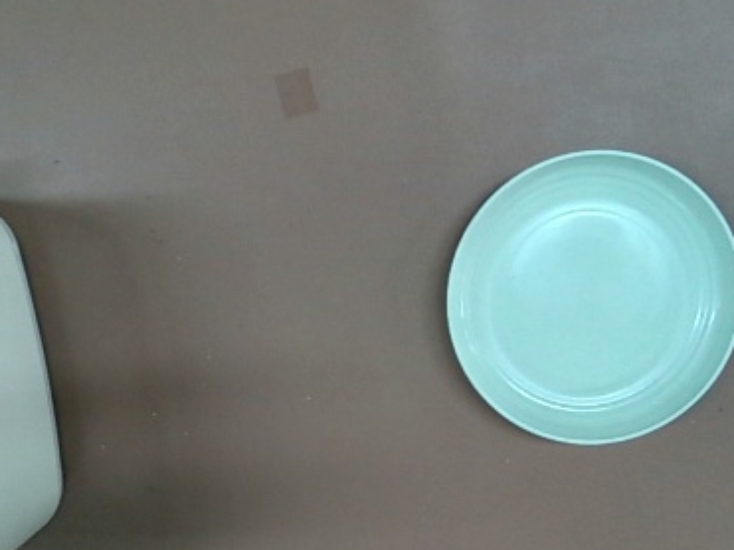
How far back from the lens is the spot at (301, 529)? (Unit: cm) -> About 56.3 cm
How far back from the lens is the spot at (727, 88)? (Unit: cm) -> About 52.3 cm
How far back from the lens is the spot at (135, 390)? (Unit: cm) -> About 56.0 cm
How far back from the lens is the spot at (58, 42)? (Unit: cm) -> About 54.2 cm
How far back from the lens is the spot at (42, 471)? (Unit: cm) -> About 52.0 cm
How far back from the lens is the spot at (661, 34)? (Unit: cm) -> About 52.3 cm
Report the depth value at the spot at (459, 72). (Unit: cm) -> About 53.1 cm
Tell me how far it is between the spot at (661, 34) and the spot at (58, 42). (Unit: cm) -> About 41.1 cm
